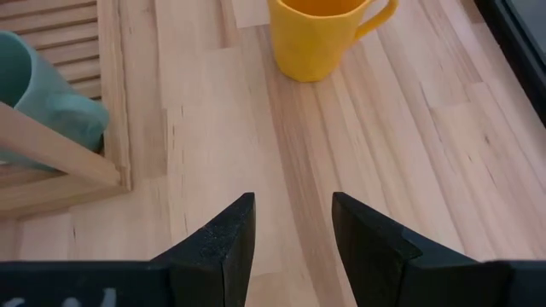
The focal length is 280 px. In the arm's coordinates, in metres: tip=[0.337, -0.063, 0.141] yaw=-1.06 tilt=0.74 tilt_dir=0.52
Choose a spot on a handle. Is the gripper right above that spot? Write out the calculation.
Handle: pixel (384, 15)
Spot straight below the gripper: (284, 237)
Gap right in the picture ≈ 0.096 m
Gap up in the picture ≈ 0.193 m
Picture right, in the arm's axes = (cos(yaw), sin(yaw)) = (cos(-1.06), sin(-1.06)) = (0.489, -0.872)
Picture up, in the arm's axes = (-sin(yaw), cos(yaw)) = (0.872, 0.489)
Move = gap right × picture right + gap up × picture up = 0.096 × (0.489, -0.872) + 0.193 × (0.872, 0.489) = (0.215, 0.011) m
Target = tip + move = (0.337, -0.063) + (0.215, 0.011) = (0.552, -0.052) m
Distance to move = √(0.215² + 0.011²) = 0.215 m
Lined up (within 0.02 m)? 0.215 ≥ 0.02, so no
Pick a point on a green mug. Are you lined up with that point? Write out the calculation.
Green mug: pixel (37, 92)
Spot straight below the gripper: (284, 237)
Gap right in the picture ≈ -0.168 m
Gap up in the picture ≈ 0.084 m
Picture right, in the arm's axes = (cos(yaw), sin(yaw)) = (cos(-1.06), sin(-1.06)) = (0.489, -0.872)
Picture up, in the arm's axes = (-sin(yaw), cos(yaw)) = (0.872, 0.489)
Move = gap right × picture right + gap up × picture up = -0.168 × (0.489, -0.872) + 0.084 × (0.872, 0.489) = (-0.009, 0.188) m
Target = tip + move = (0.337, -0.063) + (-0.009, 0.188) = (0.328, 0.125) m
Distance to move = √((-0.009)² + 0.188²) = 0.188 m
Lined up (within 0.02 m)? 0.188 ≥ 0.02, so no
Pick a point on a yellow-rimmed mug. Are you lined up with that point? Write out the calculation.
Yellow-rimmed mug: pixel (317, 28)
Spot straight below the gripper: (284, 237)
Gap right in the picture ≈ 0.026 m
Gap up in the picture ≈ 0.151 m
Picture right, in the arm's axes = (cos(yaw), sin(yaw)) = (cos(-1.06), sin(-1.06)) = (0.489, -0.872)
Picture up, in the arm's axes = (-sin(yaw), cos(yaw)) = (0.872, 0.489)
Move = gap right × picture right + gap up × picture up = 0.026 × (0.489, -0.872) + 0.151 × (0.872, 0.489) = (0.144, 0.051) m
Target = tip + move = (0.337, -0.063) + (0.144, 0.051) = (0.481, -0.012) m
Distance to move = √(0.144² + 0.051²) = 0.153 m
Lined up (within 0.02 m)? 0.153 ≥ 0.02, so no
